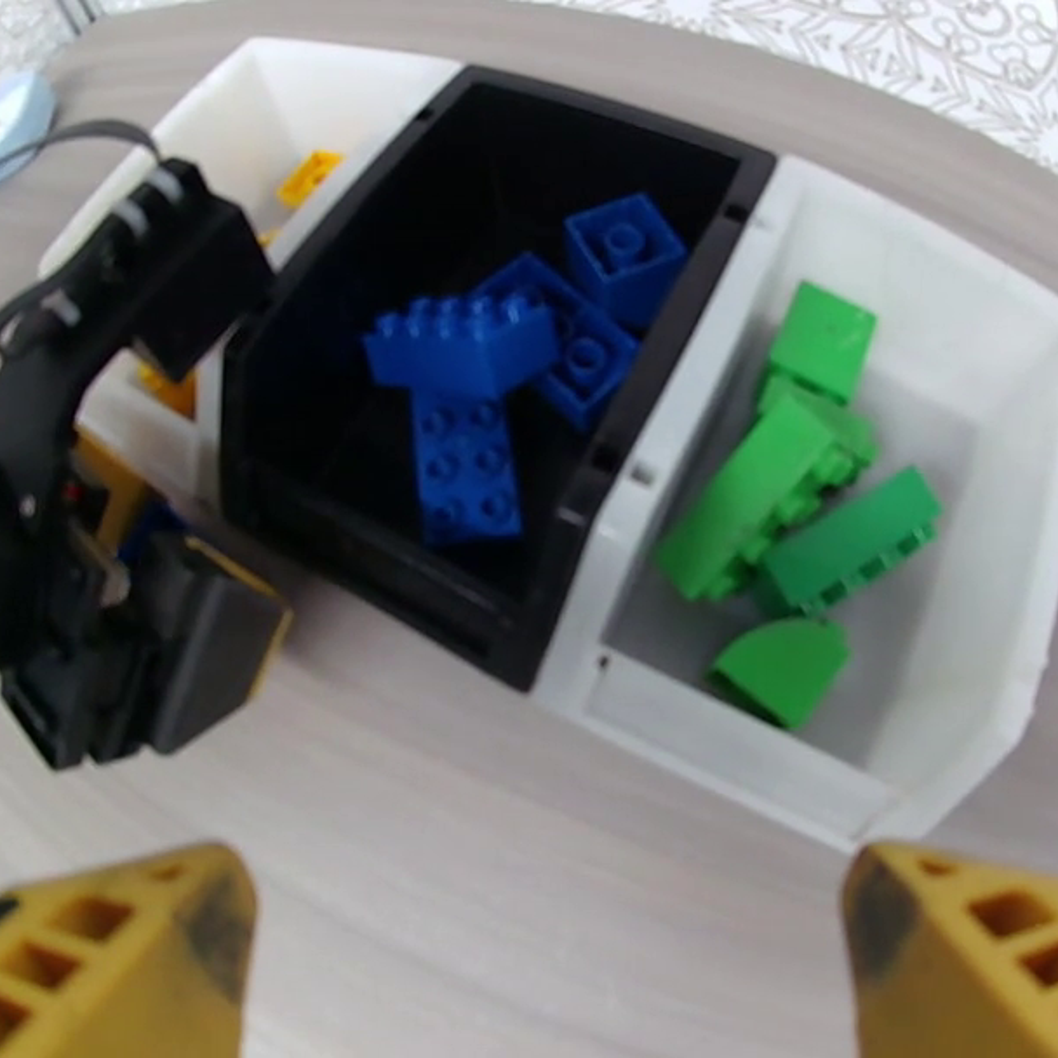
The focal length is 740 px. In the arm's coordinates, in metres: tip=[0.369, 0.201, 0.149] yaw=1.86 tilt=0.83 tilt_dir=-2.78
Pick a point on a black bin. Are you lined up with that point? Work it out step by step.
Black bin: pixel (392, 601)
Spot straight below the gripper: (599, 833)
Offset right in the picture: about -0.059 m
Offset up in the picture: about 0.069 m
Picture right, in the arm's axes = (cos(yaw), sin(yaw)) = (cos(1.86), sin(1.86)) = (-0.285, 0.958)
Picture up, in the arm's axes = (-sin(yaw), cos(yaw)) = (-0.958, -0.285)
Move = offset right * picture right + offset up * picture up = -0.059 * (-0.285, 0.958) + 0.069 * (-0.958, -0.285) = (-0.049, -0.076) m
New position = tip + move = (0.369, 0.201) + (-0.049, -0.076) = (0.320, 0.125) m
Distance to move = sqrt((-0.049)^2 + (-0.076)^2) = 0.090 m
Lined up (within 0.02 m)? 0.090 >= 0.02, so no
